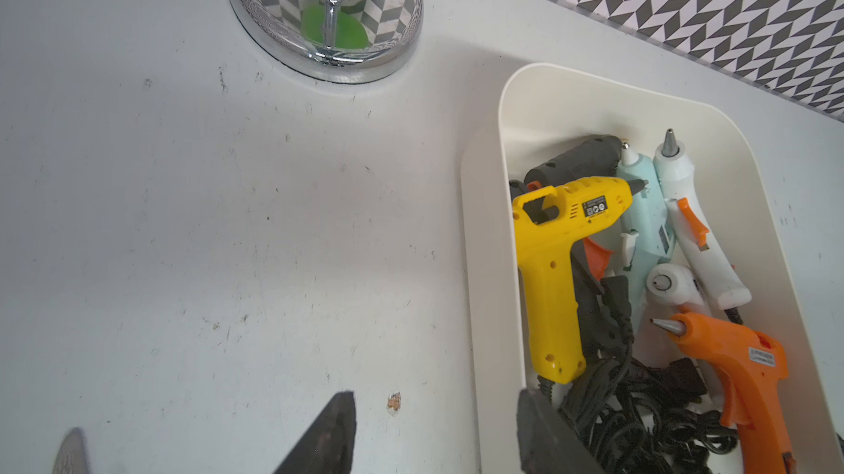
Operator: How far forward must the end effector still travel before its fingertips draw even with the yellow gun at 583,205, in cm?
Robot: 13.2 cm
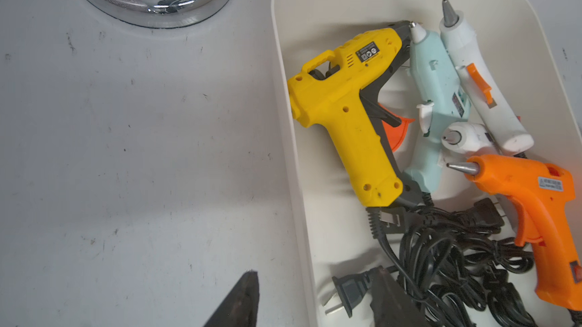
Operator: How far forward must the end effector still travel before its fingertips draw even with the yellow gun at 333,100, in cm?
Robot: 11.0 cm
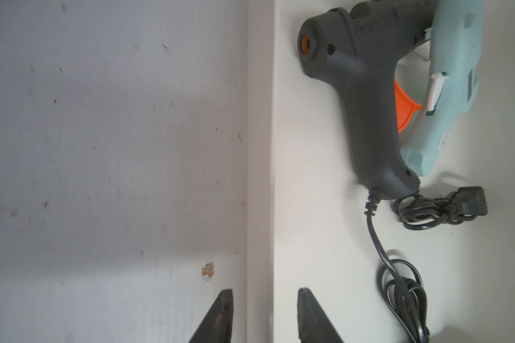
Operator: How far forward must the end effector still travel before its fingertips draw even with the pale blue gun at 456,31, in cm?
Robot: 11.0 cm
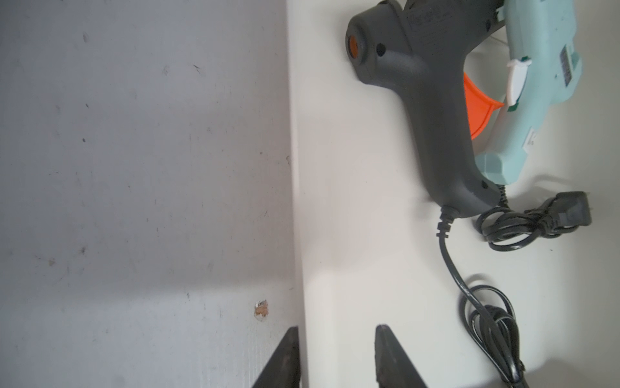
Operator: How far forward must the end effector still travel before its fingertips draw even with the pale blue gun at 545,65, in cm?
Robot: 10.0 cm
